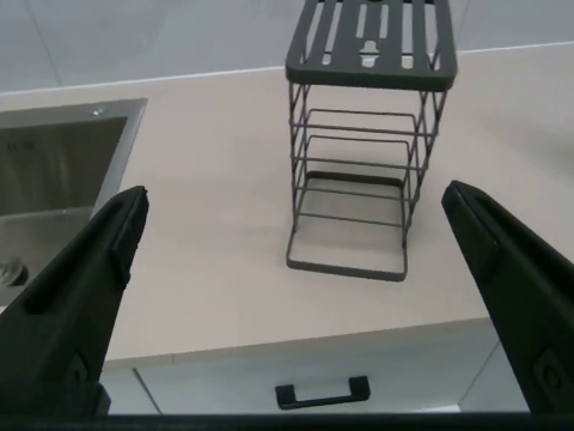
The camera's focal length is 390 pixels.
Find the distance between the spot at pixel column 28, row 377 and the camera. Use a full sentence. -> The depth at the spot at pixel column 28, row 377 is 2.5 inches.
What's the length of the vector from the spot at pixel column 2, row 99 to the spot at pixel column 346, row 255? Use a full sentence. -> Measured in 3D, the distance from the spot at pixel column 2, row 99 to the spot at pixel column 346, row 255 is 26.7 inches.
Is it the case that the spot at pixel column 133, row 170 is closer to the camera than the spot at pixel column 398, row 316? -> no
Could you figure out which of the spot at pixel column 346, row 255 and the spot at pixel column 115, row 140 is farther away? Use a full sentence. -> From the camera's viewpoint, the farther of the spot at pixel column 346, row 255 and the spot at pixel column 115, row 140 is the spot at pixel column 115, row 140.
Estimate how far the spot at pixel column 28, row 377 lies from the spot at pixel column 398, row 316 in the physical scene. Use a full sentence. -> The direct distance between the spot at pixel column 398, row 316 and the spot at pixel column 28, row 377 works out to 12.2 inches.
